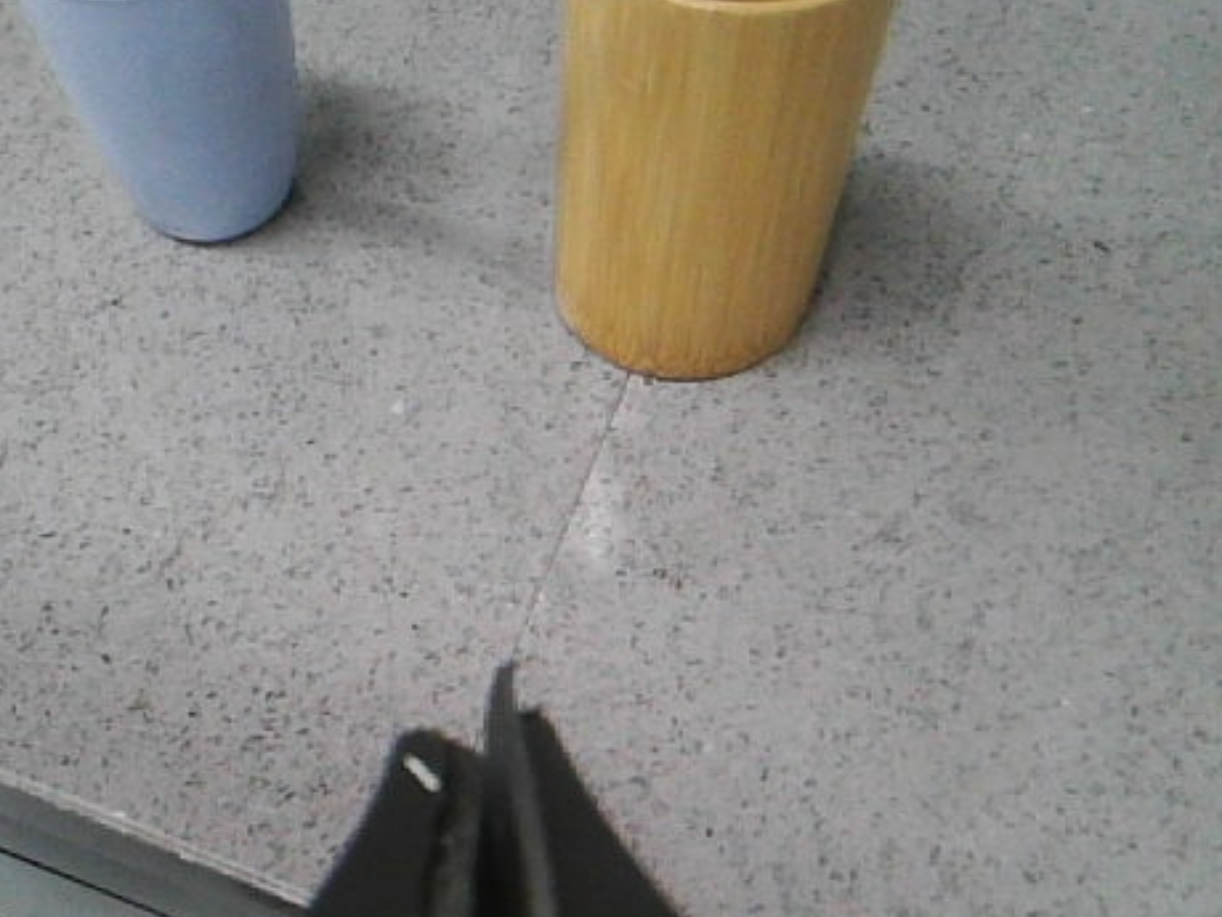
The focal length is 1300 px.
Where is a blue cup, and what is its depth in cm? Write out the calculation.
Location: (176, 70)
Endpoints: (51, 59), (291, 33)
Apparent size = √((291 - 51)² + (59 - 33)²) = 241 px
True size ≈ 6.9 cm
Distance from the camera = focal length · true size / apparent size = 1300 · 6.9 / 241 = 37.2 cm
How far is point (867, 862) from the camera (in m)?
0.311
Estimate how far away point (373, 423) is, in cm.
39.2
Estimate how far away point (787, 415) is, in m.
0.385
